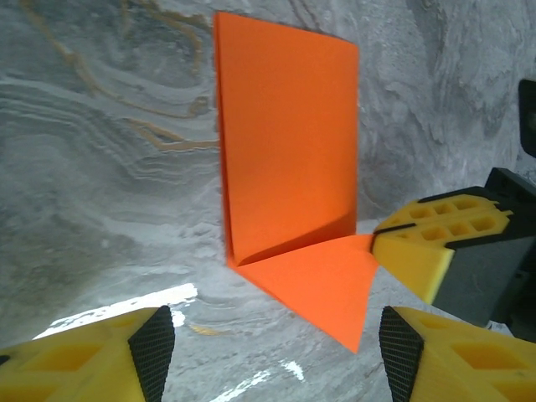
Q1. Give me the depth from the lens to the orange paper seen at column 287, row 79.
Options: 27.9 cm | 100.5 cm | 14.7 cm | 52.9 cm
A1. 14.7 cm

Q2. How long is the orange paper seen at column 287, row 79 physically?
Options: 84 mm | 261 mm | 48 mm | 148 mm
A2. 148 mm

